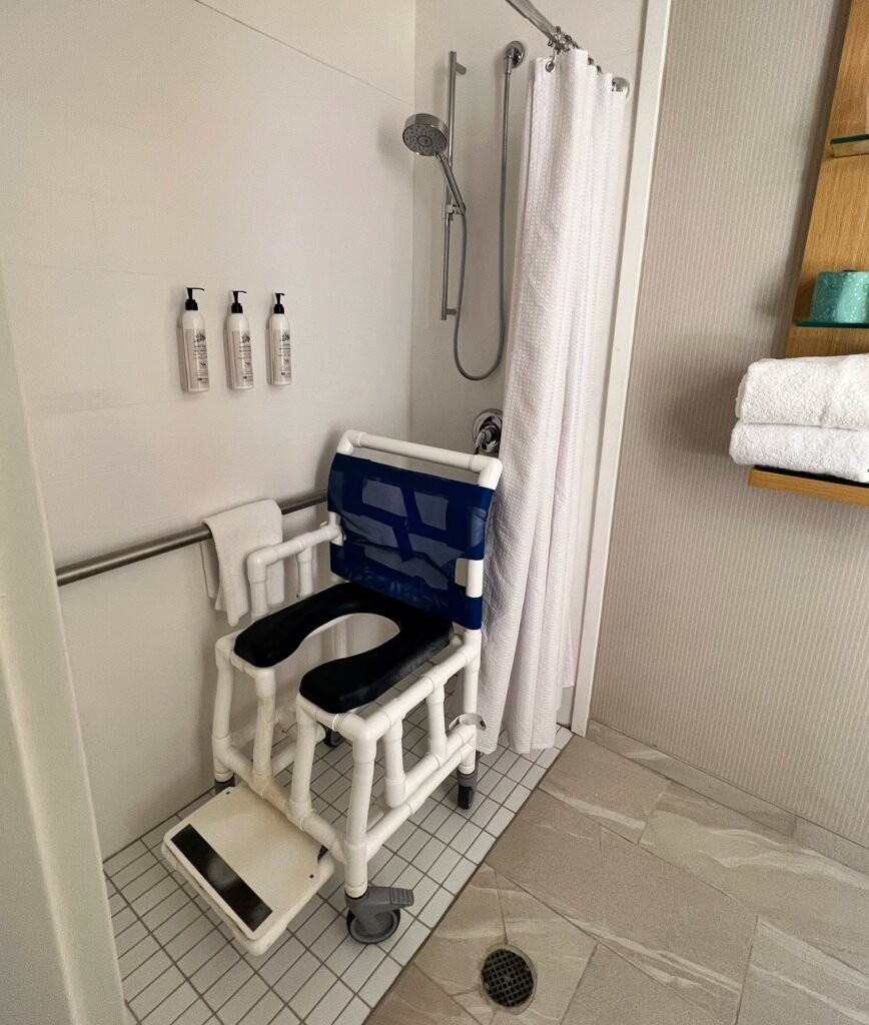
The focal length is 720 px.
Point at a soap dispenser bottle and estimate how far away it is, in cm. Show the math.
Location: (192, 346)
Edges: (189, 288), (194, 391)
Apparent size = sqrt((194 - 189)**2 + (391 - 288)**2) = 103 px
Actual size ~ 20.1 cm
Depth = focal length * actual size / apparent size = 720 * 20.1 / 103 = 140.5 cm
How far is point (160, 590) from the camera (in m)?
1.497
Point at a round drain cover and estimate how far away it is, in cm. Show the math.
Location: (508, 978)
Edges: (495, 950), (520, 1007)
Apparent size = sqrt((520 - 495)**2 + (1007 - 950)**2) = 62 px
Actual size ~ 11.6 cm
Depth = focal length * actual size / apparent size = 720 * 11.6 / 62 = 134.7 cm
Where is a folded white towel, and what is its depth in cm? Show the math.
Location: (235, 554)
Edges: (229, 625), (252, 502)
Apparent size = sqrt((252 - 229)**2 + (625 - 502)**2) = 125 px
Actual size ~ 26.6 cm
Depth = focal length * actual size / apparent size = 720 * 26.6 / 125 = 153.2 cm
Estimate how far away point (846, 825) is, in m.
1.567
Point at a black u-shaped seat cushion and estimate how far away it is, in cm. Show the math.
Location: (353, 668)
Edges: (234, 649), (448, 643)
Apparent size = sqrt((448 - 234)**2 + (649 - 643)**2) = 214 px
Actual size ~ 42.4 cm
Depth = focal length * actual size / apparent size = 720 * 42.4 / 214 = 142.7 cm
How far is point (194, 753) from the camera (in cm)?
165.9
